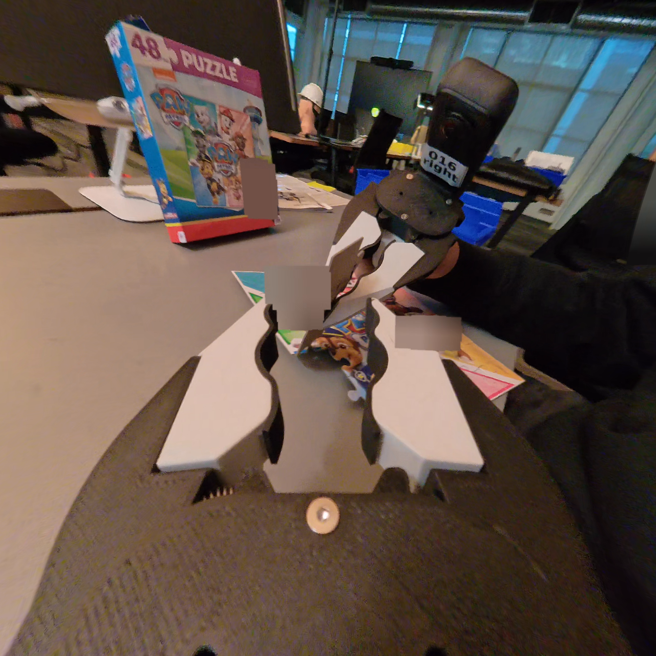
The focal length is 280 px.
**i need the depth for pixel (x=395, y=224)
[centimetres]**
23.0 cm.

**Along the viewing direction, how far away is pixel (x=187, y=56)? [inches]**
12.7 in.

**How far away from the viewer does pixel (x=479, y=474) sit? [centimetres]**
6.1 cm.

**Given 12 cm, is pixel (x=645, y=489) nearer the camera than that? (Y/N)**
N.

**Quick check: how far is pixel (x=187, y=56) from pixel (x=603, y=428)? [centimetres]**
56.8 cm.

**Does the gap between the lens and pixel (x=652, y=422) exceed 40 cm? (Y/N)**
N.

